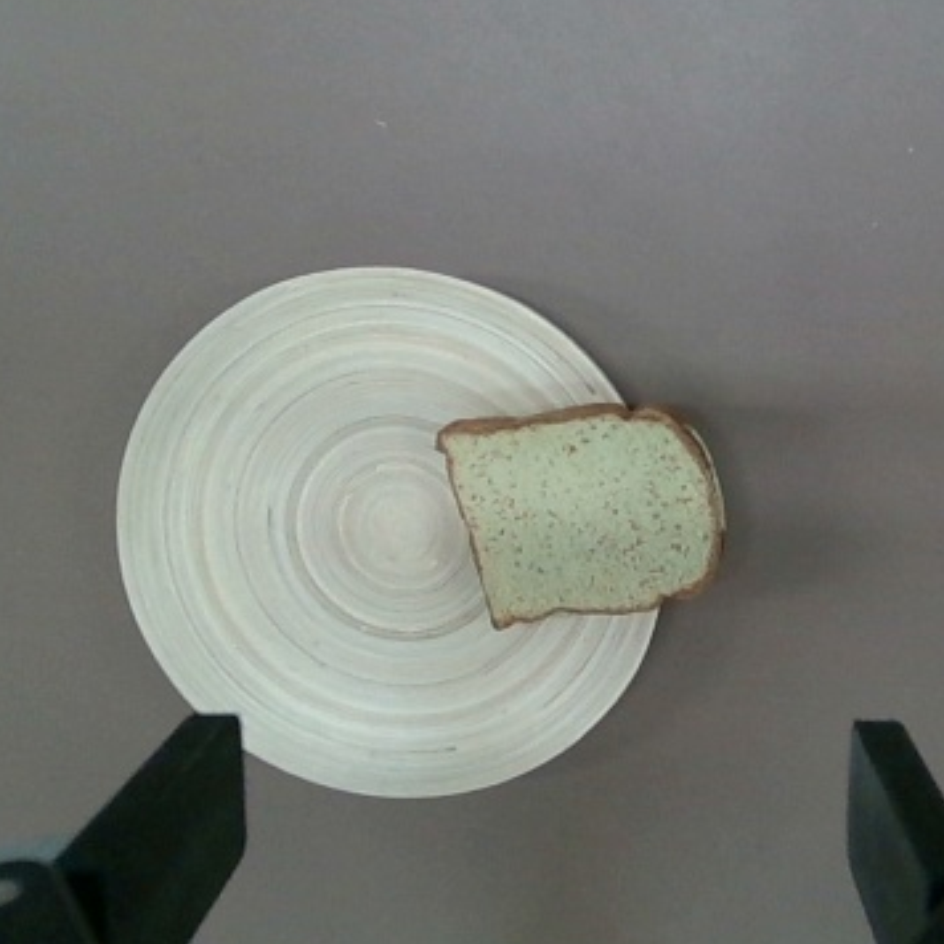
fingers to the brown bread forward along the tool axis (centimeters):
36.5
